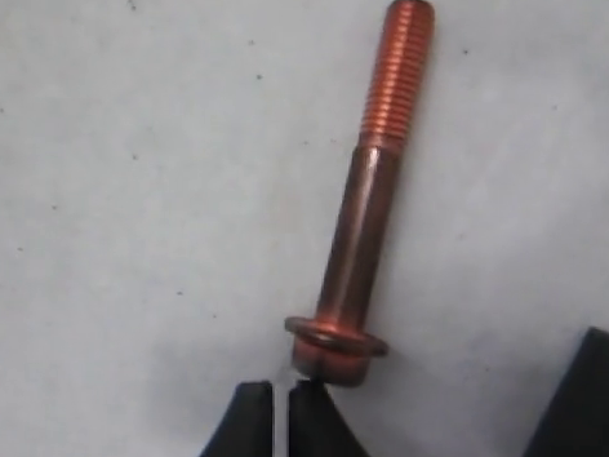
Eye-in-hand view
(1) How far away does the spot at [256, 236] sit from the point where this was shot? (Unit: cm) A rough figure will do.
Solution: 13 centimeters
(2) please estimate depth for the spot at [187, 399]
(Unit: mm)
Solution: 136 millimeters
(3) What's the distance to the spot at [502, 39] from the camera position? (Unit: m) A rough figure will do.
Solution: 0.13 meters
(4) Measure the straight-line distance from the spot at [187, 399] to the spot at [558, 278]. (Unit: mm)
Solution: 81 millimeters
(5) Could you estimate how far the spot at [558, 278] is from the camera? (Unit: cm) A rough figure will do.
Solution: 13 centimeters
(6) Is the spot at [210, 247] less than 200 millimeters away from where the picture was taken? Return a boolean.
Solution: True
